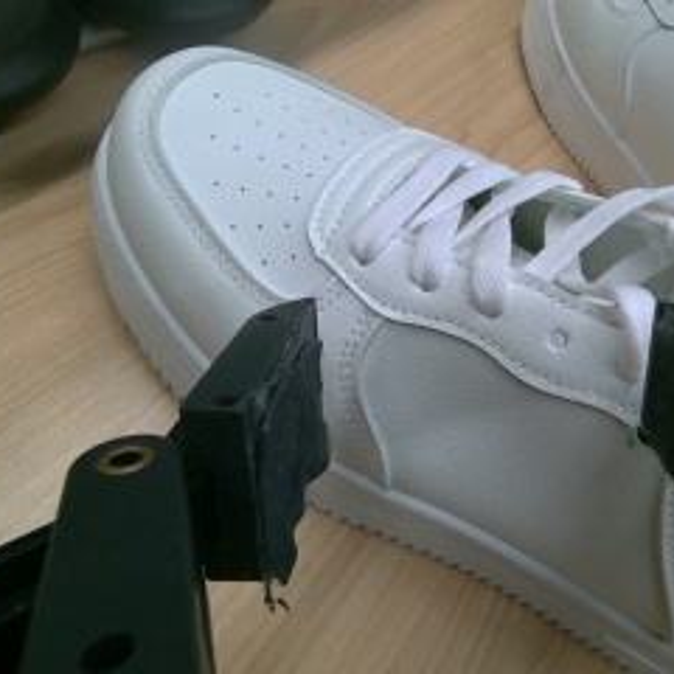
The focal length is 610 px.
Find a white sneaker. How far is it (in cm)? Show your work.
Location: (276, 200)
Edges: (407, 543), (571, 180)
Size in pixels = sqrt((571 - 407)^2 + (543 - 180)^2) = 398 px
Actual size ≈ 10.9 cm
Distance = focal length * actual size / size in pixels = 610 * 10.9 / 398 = 16.7 cm
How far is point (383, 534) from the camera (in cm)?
17.8
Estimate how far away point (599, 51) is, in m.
0.27
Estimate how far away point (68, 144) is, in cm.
20.8
